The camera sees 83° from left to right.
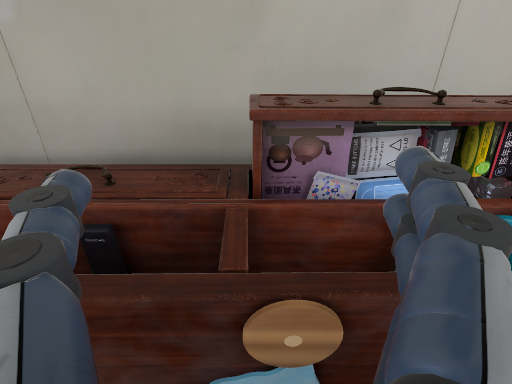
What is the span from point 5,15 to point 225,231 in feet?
1.78

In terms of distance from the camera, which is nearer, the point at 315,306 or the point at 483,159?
the point at 315,306

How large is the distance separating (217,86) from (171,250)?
0.32 metres

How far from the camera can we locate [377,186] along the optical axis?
0.45 m

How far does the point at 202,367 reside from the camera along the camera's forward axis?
0.33 metres

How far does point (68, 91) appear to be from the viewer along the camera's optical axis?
1.824ft

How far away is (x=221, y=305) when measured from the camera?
0.904ft

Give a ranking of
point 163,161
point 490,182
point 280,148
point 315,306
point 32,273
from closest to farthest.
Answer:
1. point 32,273
2. point 315,306
3. point 280,148
4. point 490,182
5. point 163,161

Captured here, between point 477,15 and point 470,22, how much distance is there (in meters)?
0.01

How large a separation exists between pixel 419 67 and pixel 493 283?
615 mm

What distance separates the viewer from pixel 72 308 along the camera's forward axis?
0.07m

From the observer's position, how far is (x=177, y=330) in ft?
0.96

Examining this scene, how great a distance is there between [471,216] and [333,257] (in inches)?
15.64

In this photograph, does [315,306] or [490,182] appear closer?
[315,306]

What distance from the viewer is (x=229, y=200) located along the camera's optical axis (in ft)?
1.36

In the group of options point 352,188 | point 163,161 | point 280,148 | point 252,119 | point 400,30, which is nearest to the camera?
point 252,119

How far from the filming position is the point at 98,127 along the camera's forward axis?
0.59m

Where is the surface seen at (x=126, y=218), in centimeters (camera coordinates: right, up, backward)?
(-18.4, -3.8, -40.8)

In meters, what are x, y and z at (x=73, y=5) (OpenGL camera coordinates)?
(-0.310, 0.316, -0.488)

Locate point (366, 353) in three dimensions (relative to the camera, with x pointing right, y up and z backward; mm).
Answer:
(123, -179, -319)

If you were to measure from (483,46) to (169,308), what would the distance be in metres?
0.68

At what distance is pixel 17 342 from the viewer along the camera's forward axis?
0.05 m

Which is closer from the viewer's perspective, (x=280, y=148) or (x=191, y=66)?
(x=280, y=148)
